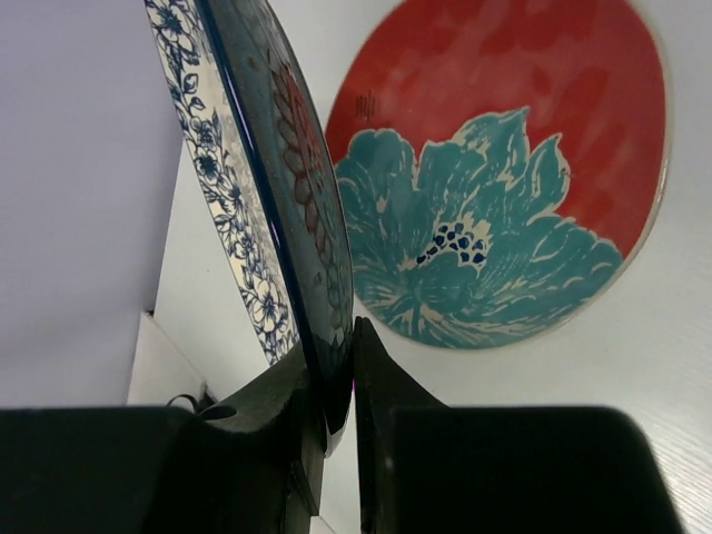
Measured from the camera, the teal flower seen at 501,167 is 23.2 cm away.
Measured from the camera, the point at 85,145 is 49.6 cm away.
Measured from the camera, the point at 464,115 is 24.6 cm away.
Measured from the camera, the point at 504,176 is 23.0 cm away.
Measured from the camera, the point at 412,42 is 26.2 cm away.
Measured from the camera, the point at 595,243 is 19.1 cm away.
